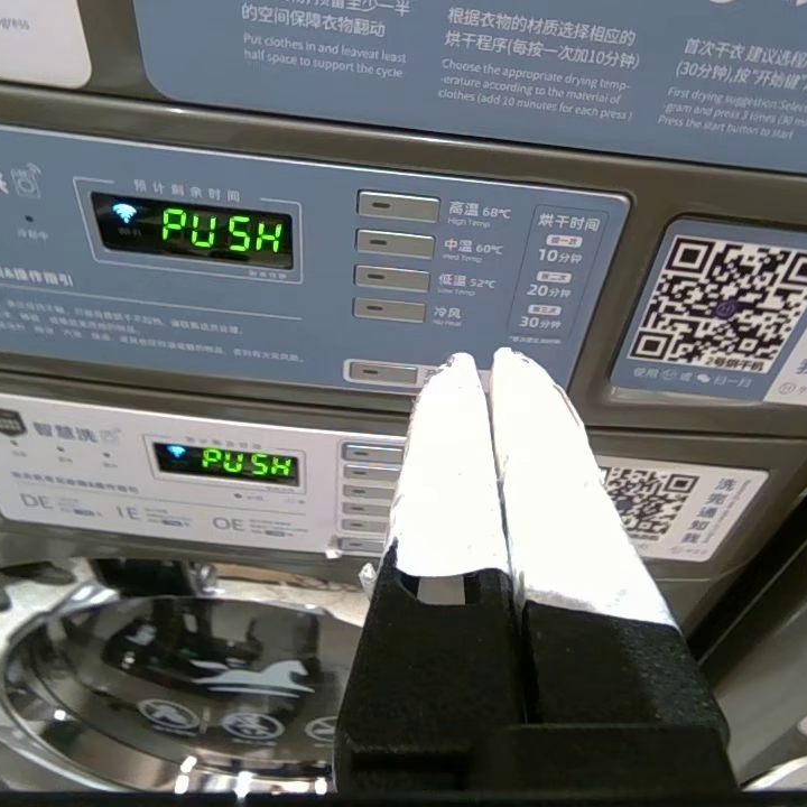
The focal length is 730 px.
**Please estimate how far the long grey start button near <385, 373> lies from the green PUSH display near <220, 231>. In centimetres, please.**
8.8

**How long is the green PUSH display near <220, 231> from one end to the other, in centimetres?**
7.1

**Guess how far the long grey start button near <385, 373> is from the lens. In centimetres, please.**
30.7

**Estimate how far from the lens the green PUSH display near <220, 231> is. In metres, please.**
0.260

